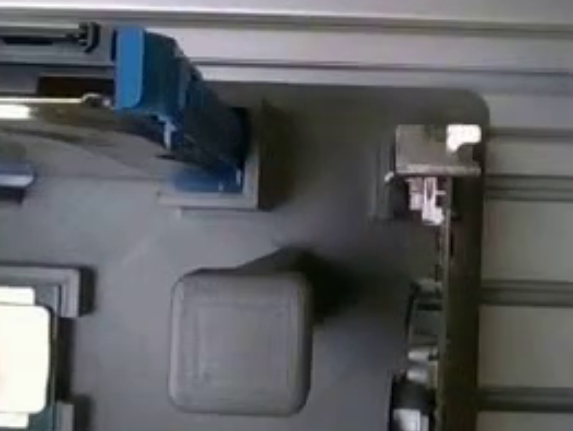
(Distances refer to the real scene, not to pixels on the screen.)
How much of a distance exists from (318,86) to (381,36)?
31mm

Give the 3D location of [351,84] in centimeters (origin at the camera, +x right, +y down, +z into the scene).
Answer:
(2.4, -4.9, 32.0)

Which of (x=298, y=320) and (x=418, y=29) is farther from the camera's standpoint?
(x=418, y=29)

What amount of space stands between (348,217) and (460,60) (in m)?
0.072

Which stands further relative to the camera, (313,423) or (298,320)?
(313,423)

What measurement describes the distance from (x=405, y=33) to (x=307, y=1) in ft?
0.128

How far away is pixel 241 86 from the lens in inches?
12.59

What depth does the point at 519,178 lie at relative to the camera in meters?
0.314

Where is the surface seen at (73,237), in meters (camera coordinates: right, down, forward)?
(-0.077, 0.008, 0.322)

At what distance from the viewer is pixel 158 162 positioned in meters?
0.250

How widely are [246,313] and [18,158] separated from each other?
122 millimetres

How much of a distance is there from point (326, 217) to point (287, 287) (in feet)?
0.457

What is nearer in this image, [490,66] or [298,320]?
[298,320]

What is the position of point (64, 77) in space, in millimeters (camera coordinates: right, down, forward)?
(-43, -27, 170)

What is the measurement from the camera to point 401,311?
31.2 centimetres

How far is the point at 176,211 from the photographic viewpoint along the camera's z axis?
12.59 inches

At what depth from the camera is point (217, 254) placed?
0.318 m

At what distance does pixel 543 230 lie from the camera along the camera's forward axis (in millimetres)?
312

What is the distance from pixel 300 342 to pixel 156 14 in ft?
0.628

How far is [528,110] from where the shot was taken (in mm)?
313

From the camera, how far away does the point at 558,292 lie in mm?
311
